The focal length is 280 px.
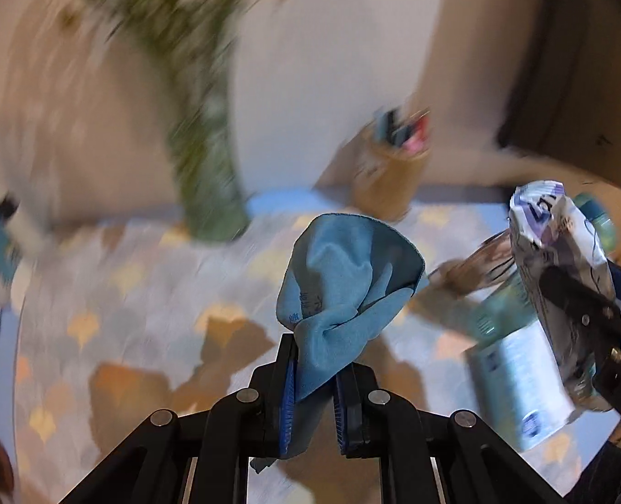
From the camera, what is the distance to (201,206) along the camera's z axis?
314 millimetres

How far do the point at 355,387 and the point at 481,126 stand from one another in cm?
48.6

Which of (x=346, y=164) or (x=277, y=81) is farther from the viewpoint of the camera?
(x=346, y=164)

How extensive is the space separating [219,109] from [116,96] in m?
0.146

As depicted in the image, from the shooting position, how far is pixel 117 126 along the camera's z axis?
26.8cm

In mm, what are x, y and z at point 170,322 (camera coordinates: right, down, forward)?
(-155, 76, 277)

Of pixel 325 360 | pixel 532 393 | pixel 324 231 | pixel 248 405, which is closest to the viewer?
pixel 248 405

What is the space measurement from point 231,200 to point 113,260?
187mm

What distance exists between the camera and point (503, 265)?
277 mm

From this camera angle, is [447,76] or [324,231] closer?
[324,231]

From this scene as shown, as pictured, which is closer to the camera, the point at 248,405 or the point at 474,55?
the point at 248,405

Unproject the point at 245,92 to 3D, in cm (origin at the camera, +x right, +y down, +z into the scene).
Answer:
(-7.7, -19.2, 29.1)

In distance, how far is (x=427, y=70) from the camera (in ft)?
0.983

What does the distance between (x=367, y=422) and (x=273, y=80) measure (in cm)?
34.0

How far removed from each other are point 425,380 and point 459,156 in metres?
0.385

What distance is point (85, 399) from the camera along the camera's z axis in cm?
20.4

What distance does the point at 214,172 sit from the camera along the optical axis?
0.293m

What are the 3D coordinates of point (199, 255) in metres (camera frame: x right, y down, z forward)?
(-0.138, 0.004, 0.332)

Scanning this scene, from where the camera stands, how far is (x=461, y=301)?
321 mm

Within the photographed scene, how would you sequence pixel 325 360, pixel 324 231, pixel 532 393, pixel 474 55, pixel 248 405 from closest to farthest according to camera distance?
pixel 248 405, pixel 325 360, pixel 324 231, pixel 532 393, pixel 474 55

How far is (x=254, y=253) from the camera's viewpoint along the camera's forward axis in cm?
34.1

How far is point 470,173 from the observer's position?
47.3 centimetres

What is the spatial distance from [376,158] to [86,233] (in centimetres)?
43.5
